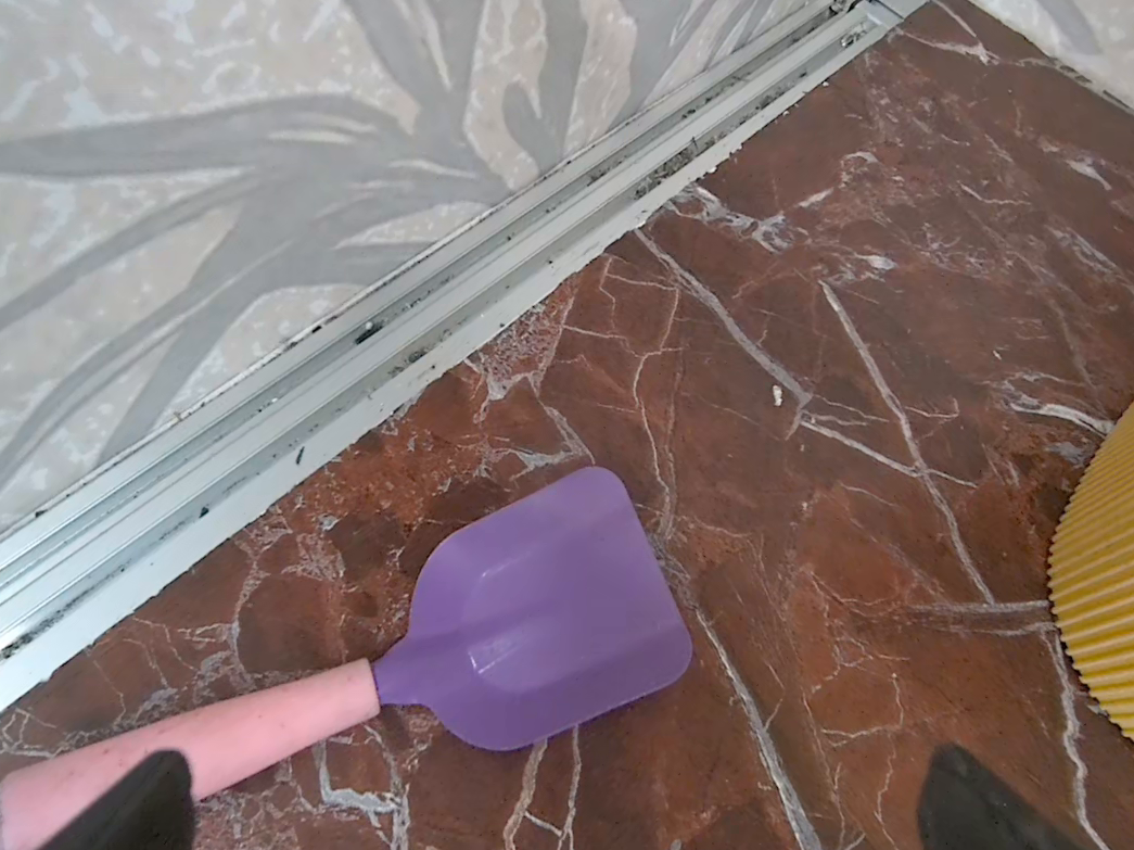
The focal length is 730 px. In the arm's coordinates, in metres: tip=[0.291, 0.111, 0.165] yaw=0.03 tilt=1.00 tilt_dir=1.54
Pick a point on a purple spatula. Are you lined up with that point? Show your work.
Purple spatula: pixel (546, 633)
Spot straight below the gripper: (498, 824)
Offset right in the image: about 0.013 m
Offset up in the image: about 0.050 m
Image right, in the arm's axes = (cos(yaw), sin(yaw)) = (cos(0.03), sin(0.03)) = (1.000, 0.030)
Image up, in the arm's axes = (-sin(yaw), cos(yaw)) = (-0.030, 1.000)
Move = offset right * image right + offset up * image up = 0.013 * (1.000, 0.030) + 0.050 * (-0.030, 1.000) = (0.011, 0.050) m
Target = tip + move = (0.291, 0.111) + (0.011, 0.050) = (0.302, 0.161) m
Distance to move = sqrt(0.011^2 + 0.050^2) = 0.051 m
Lined up (within 0.02 m)? 0.051 >= 0.02, so no
